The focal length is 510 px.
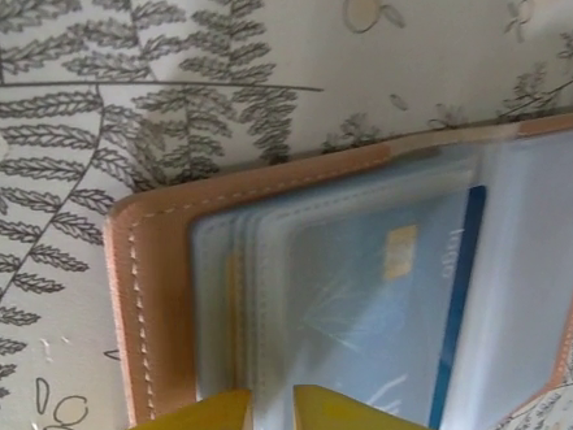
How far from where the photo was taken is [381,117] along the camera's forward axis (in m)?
0.106

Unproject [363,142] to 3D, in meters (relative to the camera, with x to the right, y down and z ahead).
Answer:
(0.016, -0.015, 0.105)

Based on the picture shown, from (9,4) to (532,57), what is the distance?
11.9 centimetres

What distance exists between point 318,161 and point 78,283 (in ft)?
0.153

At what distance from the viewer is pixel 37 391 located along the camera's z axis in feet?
0.260

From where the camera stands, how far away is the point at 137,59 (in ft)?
0.238

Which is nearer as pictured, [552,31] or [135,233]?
[135,233]

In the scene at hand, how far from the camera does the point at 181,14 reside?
0.075m

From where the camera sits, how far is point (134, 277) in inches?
3.05

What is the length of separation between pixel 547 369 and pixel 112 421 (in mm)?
153

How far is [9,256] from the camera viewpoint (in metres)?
0.070

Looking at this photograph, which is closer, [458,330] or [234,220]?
[234,220]

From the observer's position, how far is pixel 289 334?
9.1cm

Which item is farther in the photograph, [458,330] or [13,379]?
[458,330]

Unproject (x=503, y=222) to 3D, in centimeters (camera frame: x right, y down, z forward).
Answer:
(5.4, 0.2, 12.8)

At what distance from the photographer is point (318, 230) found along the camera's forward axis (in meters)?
0.088

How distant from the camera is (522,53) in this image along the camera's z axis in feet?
0.419

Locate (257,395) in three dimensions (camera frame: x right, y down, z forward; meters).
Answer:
(-0.005, 0.033, 0.092)

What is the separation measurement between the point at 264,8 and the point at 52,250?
0.166 feet

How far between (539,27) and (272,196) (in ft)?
0.291

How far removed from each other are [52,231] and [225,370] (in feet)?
0.126
